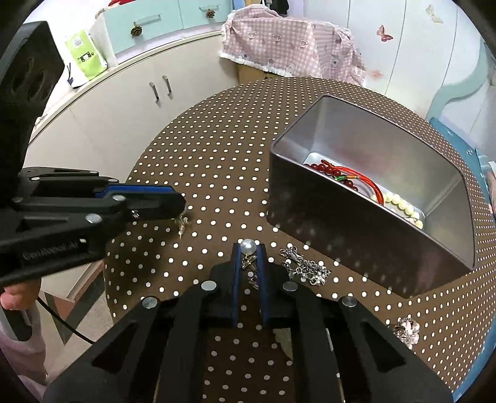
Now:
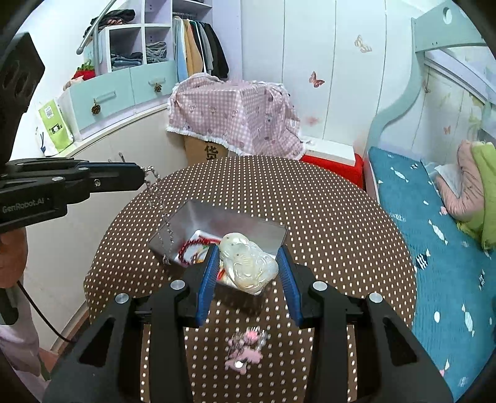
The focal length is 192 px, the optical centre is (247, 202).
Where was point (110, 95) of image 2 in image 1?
[154, 17]
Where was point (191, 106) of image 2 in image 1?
[251, 33]
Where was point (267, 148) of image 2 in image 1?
hidden
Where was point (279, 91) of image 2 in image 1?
[347, 35]
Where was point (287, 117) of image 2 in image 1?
[352, 64]
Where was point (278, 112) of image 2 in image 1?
[345, 56]
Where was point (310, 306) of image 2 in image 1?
on the gripper
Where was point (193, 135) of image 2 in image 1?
[250, 64]
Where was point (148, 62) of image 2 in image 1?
out of view
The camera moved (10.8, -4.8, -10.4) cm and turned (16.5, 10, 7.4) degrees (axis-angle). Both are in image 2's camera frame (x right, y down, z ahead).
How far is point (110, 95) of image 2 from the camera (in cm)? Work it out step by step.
Match in image 1: (154, 17)
Lens distortion: too large to triangulate
Depth ≈ 67.4 cm
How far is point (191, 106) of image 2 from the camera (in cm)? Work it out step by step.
Match in image 1: (251, 33)
Lens distortion: too large to triangulate
Depth ≈ 97.0 cm
